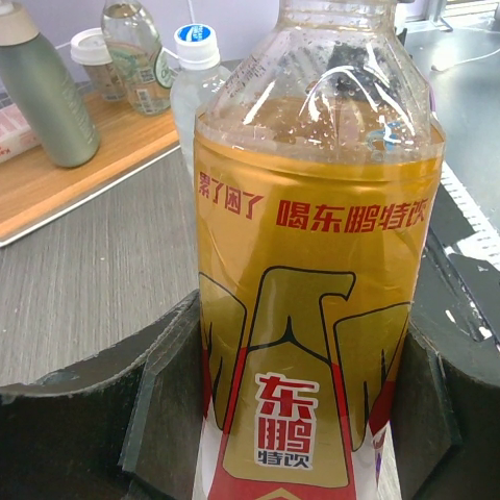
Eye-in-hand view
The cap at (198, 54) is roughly 3.0 centimeters across.
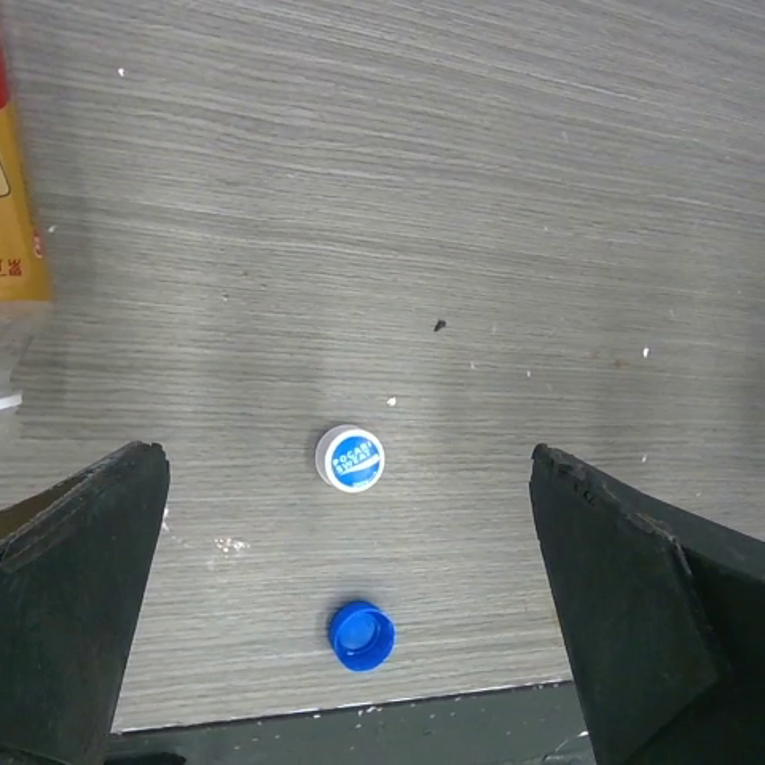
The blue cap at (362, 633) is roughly 3.3 centimeters across.
